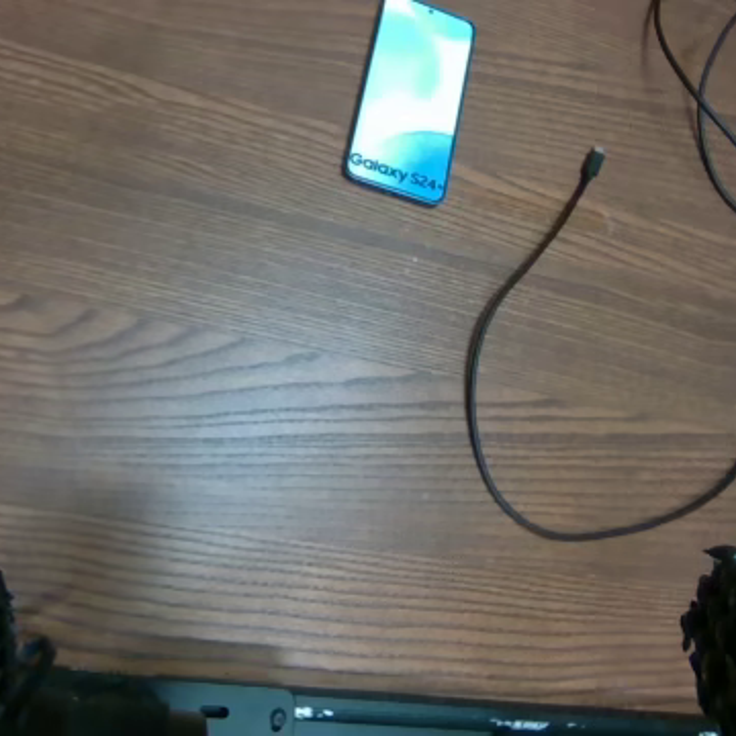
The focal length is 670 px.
Prompt: What's the depth to the phone? No need to be exact.
Response: 0.48 m

Prompt: sideways and vertical correction to aim the gripper at the phone? No need to be exact.
Response: right by 0.05 m / up by 0.03 m

